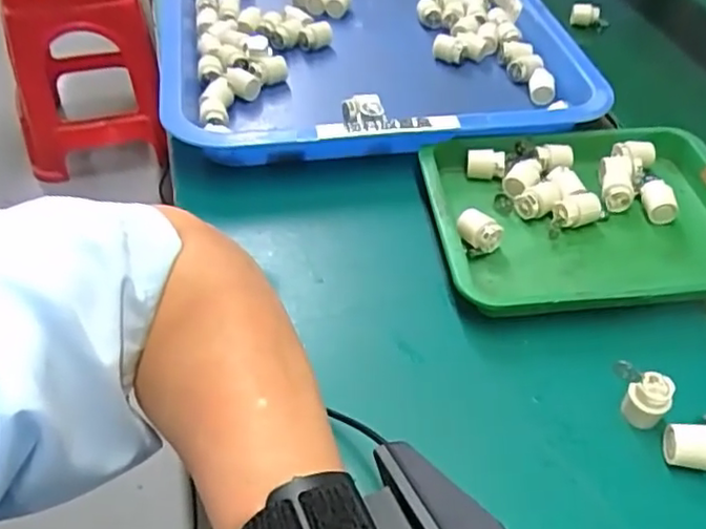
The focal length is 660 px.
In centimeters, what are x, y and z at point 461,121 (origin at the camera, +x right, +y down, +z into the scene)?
(7.8, -10.3, 47.4)

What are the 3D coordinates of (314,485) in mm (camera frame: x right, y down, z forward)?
(-13, 74, 223)

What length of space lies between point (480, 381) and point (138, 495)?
0.887 meters

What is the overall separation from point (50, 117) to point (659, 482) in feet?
5.529

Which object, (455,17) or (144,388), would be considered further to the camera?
(455,17)

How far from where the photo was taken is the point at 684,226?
448 mm

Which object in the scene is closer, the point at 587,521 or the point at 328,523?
the point at 328,523

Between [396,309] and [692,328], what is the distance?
0.177m

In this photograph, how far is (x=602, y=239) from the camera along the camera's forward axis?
0.435 metres

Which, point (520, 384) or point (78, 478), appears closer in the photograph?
point (78, 478)

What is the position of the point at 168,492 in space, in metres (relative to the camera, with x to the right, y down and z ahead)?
(-0.294, 0.366, 1.085)

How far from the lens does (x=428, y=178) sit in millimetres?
451

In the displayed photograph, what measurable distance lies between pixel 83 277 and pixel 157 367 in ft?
0.162

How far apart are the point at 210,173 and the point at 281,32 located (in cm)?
17.6

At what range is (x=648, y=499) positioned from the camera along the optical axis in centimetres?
31.2

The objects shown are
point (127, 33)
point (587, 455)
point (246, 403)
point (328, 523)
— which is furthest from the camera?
point (127, 33)

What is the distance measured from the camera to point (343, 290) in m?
0.405

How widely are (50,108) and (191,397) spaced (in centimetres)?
162.5

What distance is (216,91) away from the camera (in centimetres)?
52.1

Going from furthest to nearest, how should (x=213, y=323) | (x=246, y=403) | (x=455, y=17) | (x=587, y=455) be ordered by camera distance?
1. (x=455, y=17)
2. (x=587, y=455)
3. (x=213, y=323)
4. (x=246, y=403)

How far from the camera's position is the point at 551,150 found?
47.8 centimetres

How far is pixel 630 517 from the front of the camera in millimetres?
305

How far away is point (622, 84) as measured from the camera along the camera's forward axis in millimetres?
718
